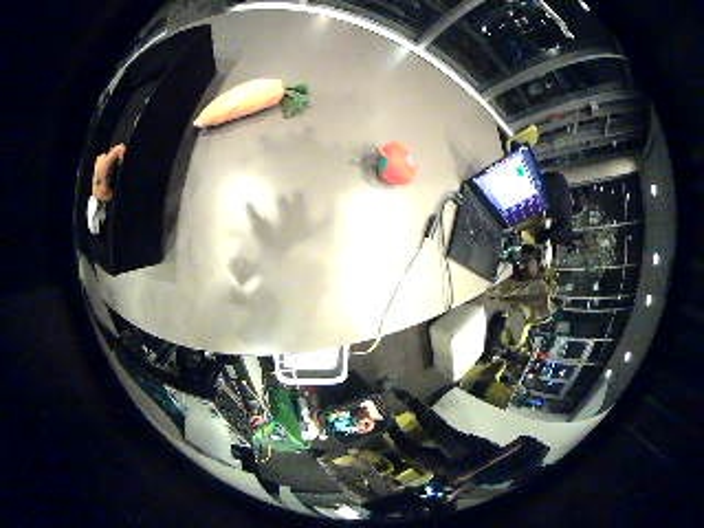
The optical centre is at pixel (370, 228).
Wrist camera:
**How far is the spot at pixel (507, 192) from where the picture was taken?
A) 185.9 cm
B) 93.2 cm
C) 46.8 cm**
C)

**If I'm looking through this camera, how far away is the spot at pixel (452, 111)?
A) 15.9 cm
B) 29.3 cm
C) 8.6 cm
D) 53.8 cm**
D)

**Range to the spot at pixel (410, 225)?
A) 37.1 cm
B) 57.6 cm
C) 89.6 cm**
A)

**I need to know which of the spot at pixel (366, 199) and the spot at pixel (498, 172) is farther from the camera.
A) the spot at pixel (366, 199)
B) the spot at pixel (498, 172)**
B)

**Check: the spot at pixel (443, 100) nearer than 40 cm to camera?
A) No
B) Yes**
A)

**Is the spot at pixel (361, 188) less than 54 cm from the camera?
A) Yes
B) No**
A)

